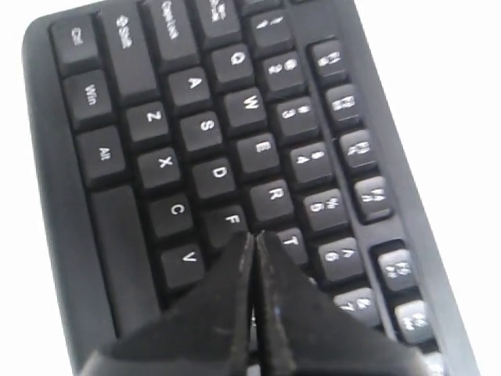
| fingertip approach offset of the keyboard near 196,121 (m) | 0.048 |
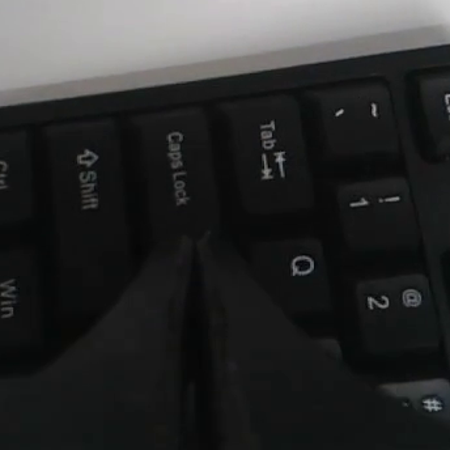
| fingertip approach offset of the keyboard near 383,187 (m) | 0.017 |
